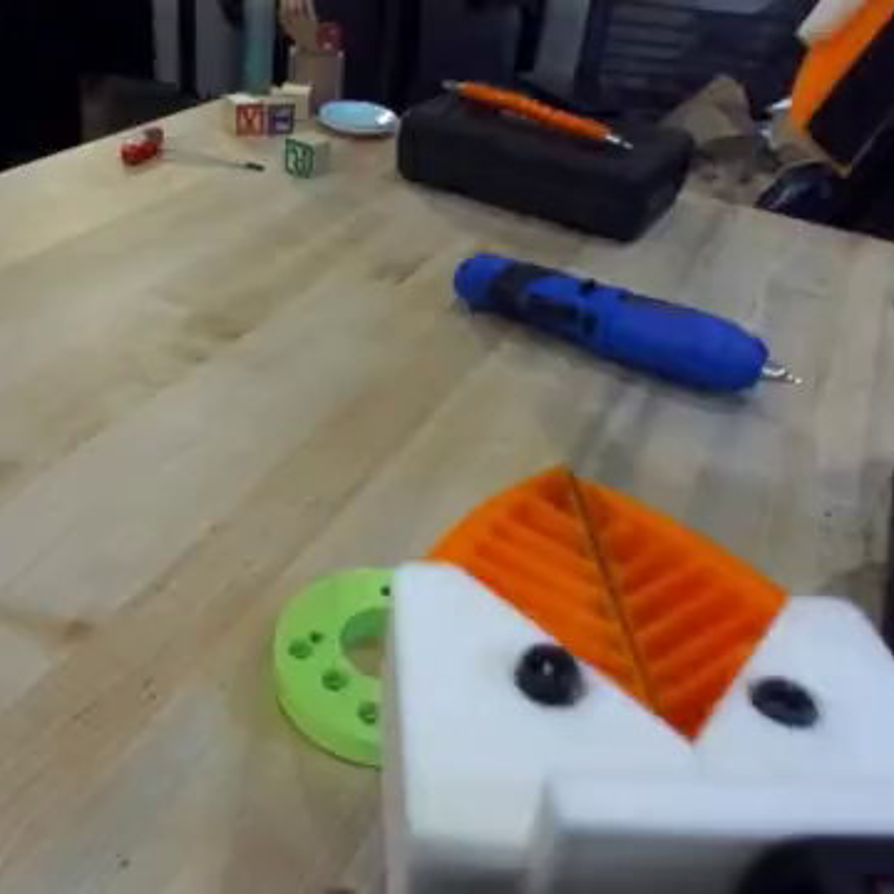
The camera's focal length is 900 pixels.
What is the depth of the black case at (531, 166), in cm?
79.4
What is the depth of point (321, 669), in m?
0.340
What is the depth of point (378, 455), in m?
0.489
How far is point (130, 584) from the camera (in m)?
0.394
